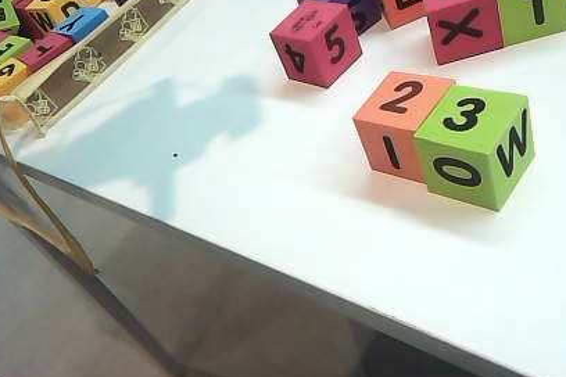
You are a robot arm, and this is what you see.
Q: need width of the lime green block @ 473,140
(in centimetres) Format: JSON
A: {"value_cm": 7.3}
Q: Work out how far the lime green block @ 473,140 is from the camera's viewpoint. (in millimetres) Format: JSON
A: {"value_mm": 363}
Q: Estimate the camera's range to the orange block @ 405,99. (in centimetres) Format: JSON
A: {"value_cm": 41.0}
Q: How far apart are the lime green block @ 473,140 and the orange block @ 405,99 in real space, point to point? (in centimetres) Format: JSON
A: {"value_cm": 6.3}
